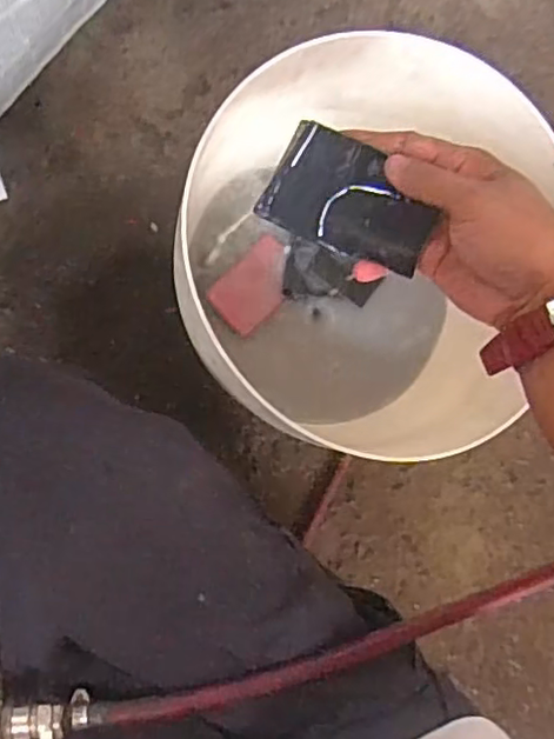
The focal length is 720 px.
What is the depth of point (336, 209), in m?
0.46
